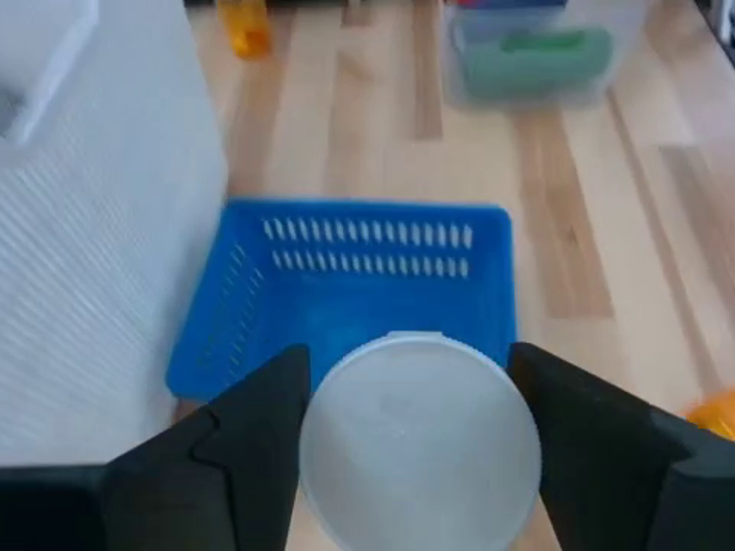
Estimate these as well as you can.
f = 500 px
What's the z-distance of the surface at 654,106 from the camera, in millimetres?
about 377 millimetres
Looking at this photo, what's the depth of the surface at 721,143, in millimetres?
about 350 millimetres
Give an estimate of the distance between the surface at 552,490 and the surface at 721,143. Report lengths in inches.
about 14.5 inches
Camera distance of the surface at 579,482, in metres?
about 0.077 metres
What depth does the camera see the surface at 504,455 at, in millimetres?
about 89 millimetres
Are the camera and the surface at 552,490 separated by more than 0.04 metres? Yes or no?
yes
